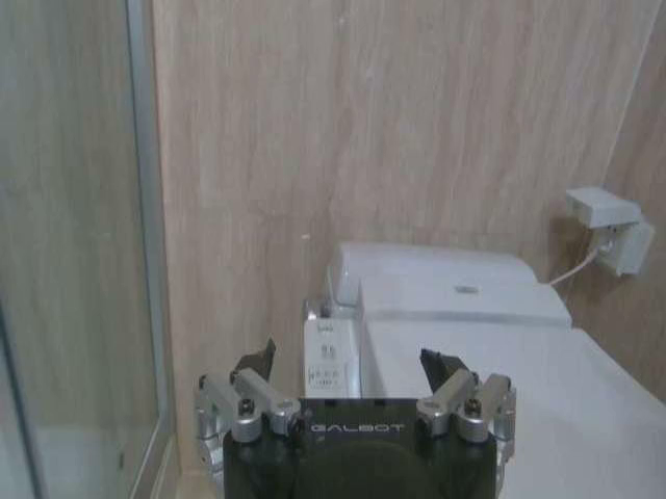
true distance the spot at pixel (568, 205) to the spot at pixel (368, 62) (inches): 20.5
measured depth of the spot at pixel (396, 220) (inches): 31.5
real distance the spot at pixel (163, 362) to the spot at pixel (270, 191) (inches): 15.4
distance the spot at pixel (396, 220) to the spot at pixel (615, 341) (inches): 22.3
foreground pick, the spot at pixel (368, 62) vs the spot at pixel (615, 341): spot at pixel (368, 62)
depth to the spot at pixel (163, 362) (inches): 30.8
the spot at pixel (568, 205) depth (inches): 30.4
